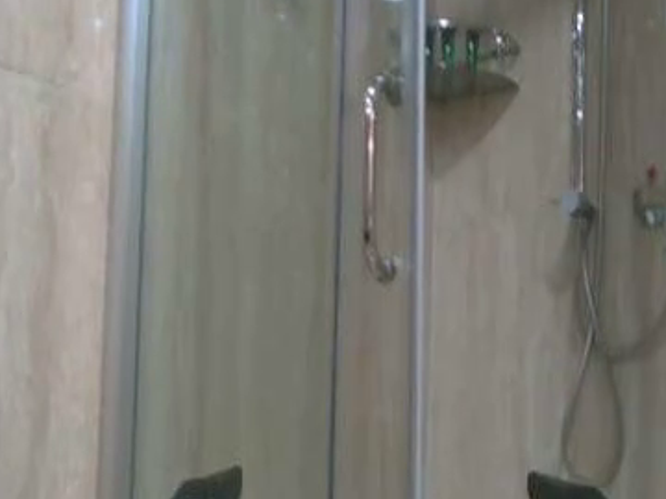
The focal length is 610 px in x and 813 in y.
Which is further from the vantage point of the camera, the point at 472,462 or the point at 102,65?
the point at 472,462

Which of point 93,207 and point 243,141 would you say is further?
point 93,207

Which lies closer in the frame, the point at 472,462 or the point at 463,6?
the point at 472,462

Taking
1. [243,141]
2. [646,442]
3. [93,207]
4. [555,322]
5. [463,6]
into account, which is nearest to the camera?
[243,141]

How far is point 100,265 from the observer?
2.702ft

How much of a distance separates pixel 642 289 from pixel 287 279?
2.744 ft

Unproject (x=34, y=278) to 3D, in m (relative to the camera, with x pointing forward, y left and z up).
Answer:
(0.757, 0.366, -0.027)

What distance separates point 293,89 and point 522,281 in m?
0.835

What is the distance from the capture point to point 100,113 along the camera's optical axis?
2.736 ft

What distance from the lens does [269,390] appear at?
0.661 m

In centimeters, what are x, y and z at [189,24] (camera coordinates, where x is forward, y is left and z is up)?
(89.9, 20.6, 24.4)

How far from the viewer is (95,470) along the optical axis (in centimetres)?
80.3

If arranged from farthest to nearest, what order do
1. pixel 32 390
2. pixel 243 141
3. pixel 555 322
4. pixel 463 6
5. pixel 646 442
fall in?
pixel 463 6, pixel 555 322, pixel 646 442, pixel 32 390, pixel 243 141

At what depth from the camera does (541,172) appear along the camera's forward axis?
132.1 centimetres

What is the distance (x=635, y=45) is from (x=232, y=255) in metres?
0.942

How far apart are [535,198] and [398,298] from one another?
0.831 meters

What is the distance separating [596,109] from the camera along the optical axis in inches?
49.33

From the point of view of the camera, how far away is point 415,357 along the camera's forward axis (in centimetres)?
58.3

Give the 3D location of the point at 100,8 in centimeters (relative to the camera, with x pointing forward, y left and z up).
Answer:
(83.9, 31.1, 24.3)

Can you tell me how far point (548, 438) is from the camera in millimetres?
1247

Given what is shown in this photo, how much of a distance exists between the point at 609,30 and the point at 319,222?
2.987ft

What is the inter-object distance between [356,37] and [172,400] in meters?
0.424

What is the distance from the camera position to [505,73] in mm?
1375
